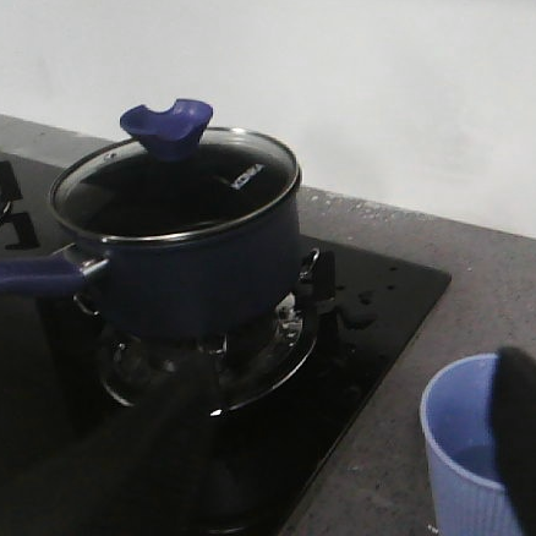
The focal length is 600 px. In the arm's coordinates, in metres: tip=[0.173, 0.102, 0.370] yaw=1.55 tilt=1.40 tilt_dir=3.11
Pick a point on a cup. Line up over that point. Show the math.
Cup: pixel (469, 492)
Spot straight below the gripper: below the image
Offset right in the image: about 0.050 m
Offset up in the image: about 0.097 m
Image right, in the arm's axes = (cos(yaw), sin(yaw)) = (cos(1.55), sin(1.55)) = (0.021, 1.000)
Image up, in the arm's axes = (-sin(yaw), cos(yaw)) = (-1.000, 0.021)
Move = offset right * image right + offset up * image up = 0.050 * (0.021, 1.000) + 0.097 * (-1.000, 0.021) = (-0.096, 0.052) m
New position = tip + move = (0.173, 0.102) + (-0.096, 0.052) = (0.077, 0.154) m
Length of the move = sqrt((-0.096)^2 + 0.052^2) = 0.109 m
Lined up to begin with (within 0.02 m)? 0.109 >= 0.02, so no
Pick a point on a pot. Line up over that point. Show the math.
Pot: pixel (227, 267)
Spot straight below the gripper: below the image
Offset right in the image: about -0.086 m
Offset up in the image: about 0.242 m
Image right, in the arm's axes = (cos(yaw), sin(yaw)) = (cos(1.55), sin(1.55)) = (0.021, 1.000)
Image up, in the arm's axes = (-sin(yaw), cos(yaw)) = (-1.000, 0.021)
Move = offset right * image right + offset up * image up = -0.086 * (0.021, 1.000) + 0.242 * (-1.000, 0.021) = (-0.244, -0.081) m
New position = tip + move = (0.173, 0.102) + (-0.244, -0.081) = (-0.071, 0.021) m
Length of the move = sqrt((-0.244)^2 + (-0.081)^2) = 0.257 m
Lined up to begin with (within 0.02 m)? 0.257 >= 0.02, so no
